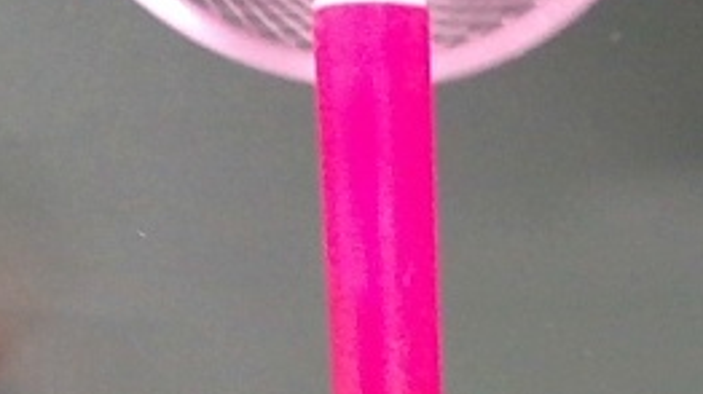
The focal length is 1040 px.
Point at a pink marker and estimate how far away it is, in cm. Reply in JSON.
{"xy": [371, 17], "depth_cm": 12.3}
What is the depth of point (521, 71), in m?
0.28
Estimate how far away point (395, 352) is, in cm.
13.5
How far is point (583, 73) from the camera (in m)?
0.28
